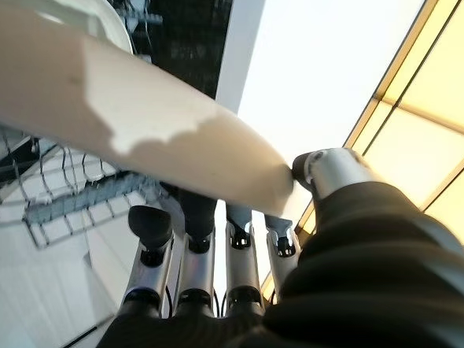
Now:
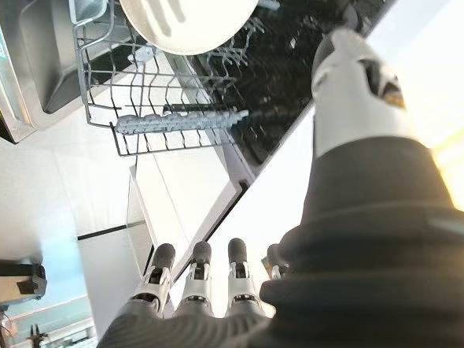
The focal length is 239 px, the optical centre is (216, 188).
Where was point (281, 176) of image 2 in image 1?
hidden
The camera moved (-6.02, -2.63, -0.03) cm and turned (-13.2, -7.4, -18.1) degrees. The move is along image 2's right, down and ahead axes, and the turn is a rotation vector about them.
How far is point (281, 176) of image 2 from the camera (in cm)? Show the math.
Match in image 1: hidden, so can't triangulate
Depth by eye ≈ 36.1 cm
